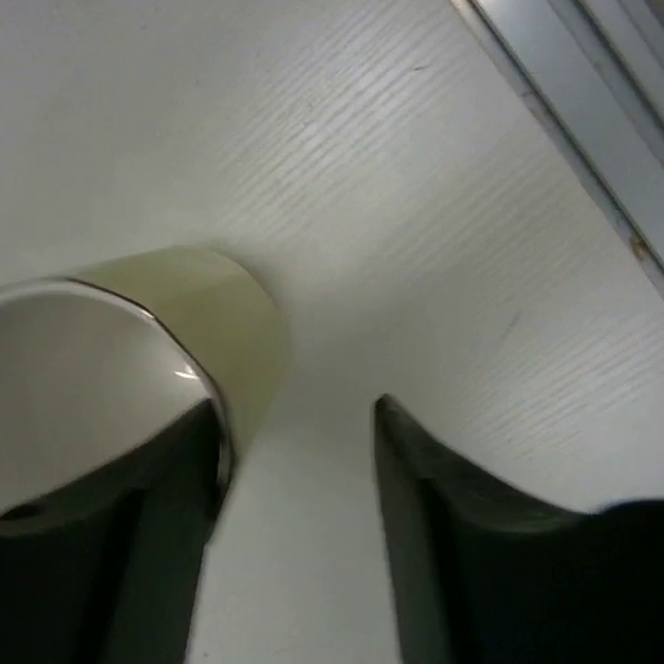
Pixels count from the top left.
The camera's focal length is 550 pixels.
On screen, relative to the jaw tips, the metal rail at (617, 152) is higher.
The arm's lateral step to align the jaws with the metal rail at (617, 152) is 12.4 cm to the right.
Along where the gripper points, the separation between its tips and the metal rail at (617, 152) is 11.0 cm.
